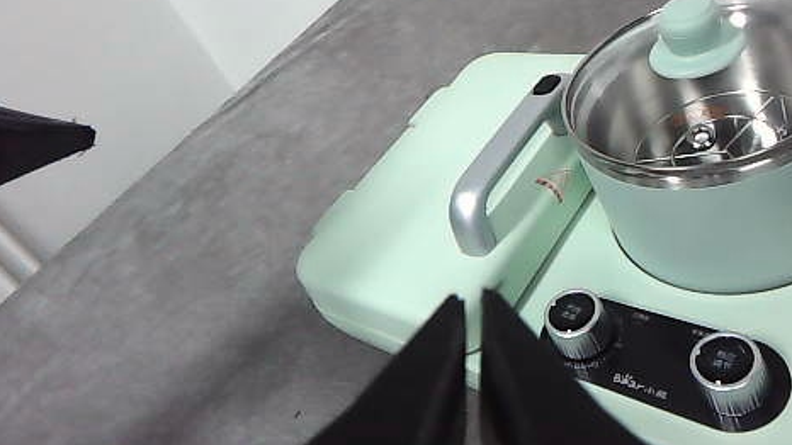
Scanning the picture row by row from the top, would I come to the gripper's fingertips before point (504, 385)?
yes
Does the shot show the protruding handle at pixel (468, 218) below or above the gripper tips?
above
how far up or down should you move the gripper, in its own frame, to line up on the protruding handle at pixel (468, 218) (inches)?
5.4 down
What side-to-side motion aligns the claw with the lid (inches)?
5.4 right
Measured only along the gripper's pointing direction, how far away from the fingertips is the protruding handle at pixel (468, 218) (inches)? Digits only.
11.7
